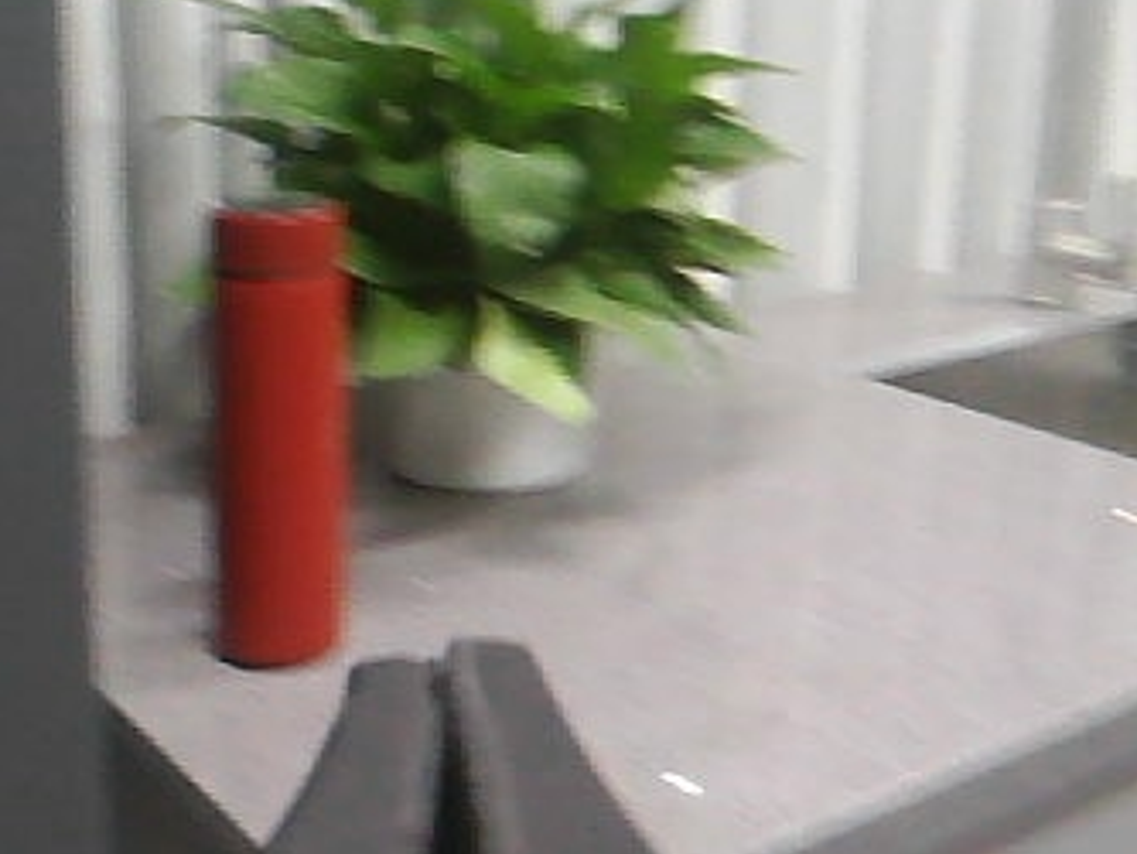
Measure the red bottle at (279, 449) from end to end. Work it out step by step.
True size ≈ 22.7 cm
Endpoints: (279, 206), (279, 667)
Apparent size = 667 - 206 = 461 px
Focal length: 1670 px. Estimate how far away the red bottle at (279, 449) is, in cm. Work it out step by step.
Distance = focal length * true size / apparent size = 1670 * 22.7 / 461 = 82.2 cm
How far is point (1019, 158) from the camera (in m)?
1.515
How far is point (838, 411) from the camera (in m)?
1.189
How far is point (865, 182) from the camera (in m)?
1.466
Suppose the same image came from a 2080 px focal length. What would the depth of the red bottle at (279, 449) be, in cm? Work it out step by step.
Distance = focal length * true size / apparent size = 2080 * 22.7 / 461 = 102.4 cm
